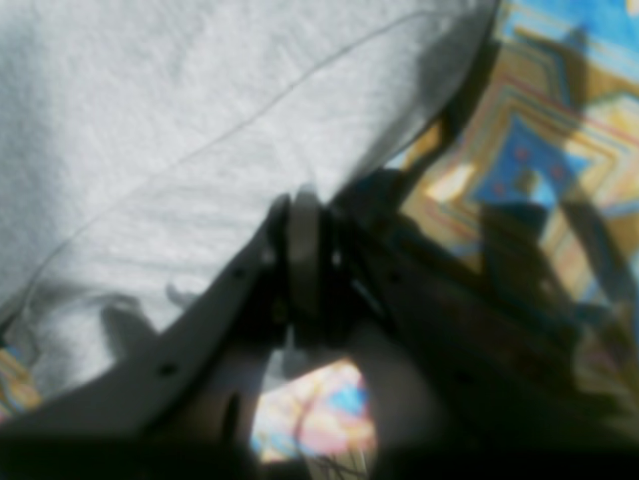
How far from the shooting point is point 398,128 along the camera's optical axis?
0.388ft

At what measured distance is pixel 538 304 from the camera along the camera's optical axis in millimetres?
128

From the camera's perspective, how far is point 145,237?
0.144 meters

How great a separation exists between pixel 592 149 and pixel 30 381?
247mm

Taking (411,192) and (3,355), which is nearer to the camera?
(411,192)

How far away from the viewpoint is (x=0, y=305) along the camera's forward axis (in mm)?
162

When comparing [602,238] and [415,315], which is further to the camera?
[602,238]

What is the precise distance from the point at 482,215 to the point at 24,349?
0.668 ft

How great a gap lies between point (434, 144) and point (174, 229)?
0.332 feet

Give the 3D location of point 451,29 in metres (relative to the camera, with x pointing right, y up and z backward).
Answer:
(0.043, 0.069, -0.119)

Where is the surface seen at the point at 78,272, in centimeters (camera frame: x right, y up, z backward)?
(-10.2, -1.4, -15.2)

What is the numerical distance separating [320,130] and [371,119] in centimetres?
1.8

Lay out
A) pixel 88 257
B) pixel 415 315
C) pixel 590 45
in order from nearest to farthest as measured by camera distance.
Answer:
pixel 415 315, pixel 590 45, pixel 88 257

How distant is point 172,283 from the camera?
0.478ft

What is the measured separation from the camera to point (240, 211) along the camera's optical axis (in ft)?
0.441

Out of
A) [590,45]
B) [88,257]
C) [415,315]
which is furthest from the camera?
[88,257]

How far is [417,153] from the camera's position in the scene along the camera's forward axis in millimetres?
125

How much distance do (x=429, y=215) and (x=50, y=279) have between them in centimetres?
15.9

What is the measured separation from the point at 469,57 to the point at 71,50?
151 mm

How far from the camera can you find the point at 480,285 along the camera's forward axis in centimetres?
12.8

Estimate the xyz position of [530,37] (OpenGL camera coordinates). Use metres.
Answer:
(0.069, 0.066, -0.120)

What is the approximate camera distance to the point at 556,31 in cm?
11.8
